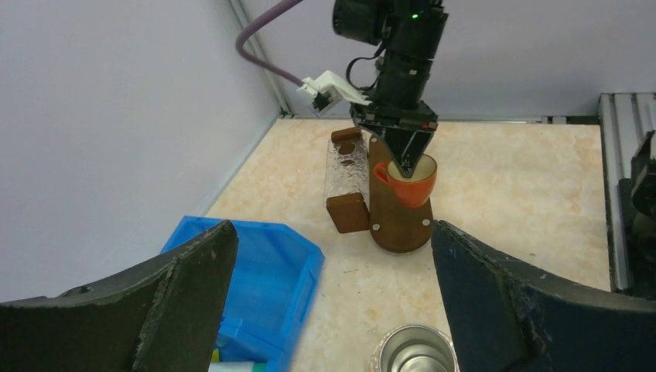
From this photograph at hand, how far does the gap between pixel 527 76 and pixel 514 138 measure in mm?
138

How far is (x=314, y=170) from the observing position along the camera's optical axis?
722 millimetres

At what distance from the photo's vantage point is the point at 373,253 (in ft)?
1.770

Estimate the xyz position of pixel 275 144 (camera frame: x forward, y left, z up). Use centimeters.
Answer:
(83.1, 14.3, 10.3)

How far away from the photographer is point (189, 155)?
0.725m

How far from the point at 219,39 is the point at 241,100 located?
0.147m

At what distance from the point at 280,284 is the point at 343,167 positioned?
227 mm

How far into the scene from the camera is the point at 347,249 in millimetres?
560

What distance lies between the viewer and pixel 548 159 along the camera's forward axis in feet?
1.829

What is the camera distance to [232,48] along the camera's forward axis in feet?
2.542

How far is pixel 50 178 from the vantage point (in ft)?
1.688

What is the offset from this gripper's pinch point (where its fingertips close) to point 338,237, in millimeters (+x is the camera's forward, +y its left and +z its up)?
(432, -9, -70)

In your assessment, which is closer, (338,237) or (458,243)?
(458,243)

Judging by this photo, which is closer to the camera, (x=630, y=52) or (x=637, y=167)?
(x=637, y=167)

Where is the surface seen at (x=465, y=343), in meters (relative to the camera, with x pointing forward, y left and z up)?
(0.111, -0.044, -0.052)

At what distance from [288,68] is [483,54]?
0.461 m

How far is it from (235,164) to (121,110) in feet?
0.948

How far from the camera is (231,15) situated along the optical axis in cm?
77.8

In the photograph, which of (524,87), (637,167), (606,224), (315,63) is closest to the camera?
(637,167)

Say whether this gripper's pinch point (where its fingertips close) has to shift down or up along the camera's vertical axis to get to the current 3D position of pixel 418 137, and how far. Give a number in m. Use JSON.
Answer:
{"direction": "up", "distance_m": 0.081}

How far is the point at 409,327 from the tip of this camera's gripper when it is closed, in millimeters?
268

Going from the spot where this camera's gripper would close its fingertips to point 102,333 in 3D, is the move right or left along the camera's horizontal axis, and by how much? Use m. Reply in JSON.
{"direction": "left", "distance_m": 0.044}

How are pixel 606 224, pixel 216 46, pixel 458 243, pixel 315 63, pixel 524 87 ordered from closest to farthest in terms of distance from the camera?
1. pixel 458 243
2. pixel 606 224
3. pixel 524 87
4. pixel 216 46
5. pixel 315 63

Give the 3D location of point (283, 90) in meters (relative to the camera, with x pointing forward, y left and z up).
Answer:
(0.923, 0.138, 0.264)

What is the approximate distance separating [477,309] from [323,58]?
782mm

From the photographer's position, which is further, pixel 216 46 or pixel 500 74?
pixel 216 46

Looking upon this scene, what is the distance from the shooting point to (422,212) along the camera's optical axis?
529 mm
